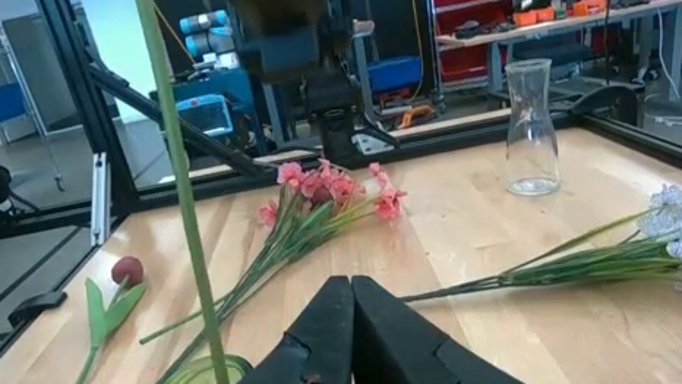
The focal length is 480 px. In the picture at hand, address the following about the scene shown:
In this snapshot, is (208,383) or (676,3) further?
(676,3)

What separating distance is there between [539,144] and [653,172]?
0.463 ft

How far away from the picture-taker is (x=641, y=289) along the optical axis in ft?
1.231

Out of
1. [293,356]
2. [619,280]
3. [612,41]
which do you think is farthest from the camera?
[612,41]

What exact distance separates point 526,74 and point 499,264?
208mm

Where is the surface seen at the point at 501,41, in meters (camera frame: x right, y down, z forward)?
(0.974, -0.917, 3.004)

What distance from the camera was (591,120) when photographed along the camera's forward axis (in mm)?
728

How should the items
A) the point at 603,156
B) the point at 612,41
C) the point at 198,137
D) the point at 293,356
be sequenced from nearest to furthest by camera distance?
the point at 293,356 < the point at 603,156 < the point at 198,137 < the point at 612,41

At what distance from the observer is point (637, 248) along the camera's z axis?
379 millimetres

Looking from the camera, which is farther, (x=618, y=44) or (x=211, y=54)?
(x=618, y=44)

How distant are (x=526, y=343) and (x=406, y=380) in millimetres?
314

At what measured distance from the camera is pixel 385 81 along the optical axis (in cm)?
362.0

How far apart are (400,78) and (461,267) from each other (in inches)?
130.69

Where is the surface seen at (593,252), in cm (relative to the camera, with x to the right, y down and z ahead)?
(20.3, 5.0, 39.4)

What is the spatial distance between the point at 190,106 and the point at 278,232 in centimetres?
233.9

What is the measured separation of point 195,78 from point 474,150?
2.419 metres

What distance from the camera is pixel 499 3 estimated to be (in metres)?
3.585

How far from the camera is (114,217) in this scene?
727 mm

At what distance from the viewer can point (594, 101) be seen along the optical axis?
0.738 m

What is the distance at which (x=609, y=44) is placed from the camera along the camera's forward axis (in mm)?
3395

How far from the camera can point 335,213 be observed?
0.585m

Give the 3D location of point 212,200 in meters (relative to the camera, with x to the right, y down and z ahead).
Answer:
(-0.202, 0.013, 0.731)

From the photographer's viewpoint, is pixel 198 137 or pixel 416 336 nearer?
pixel 416 336
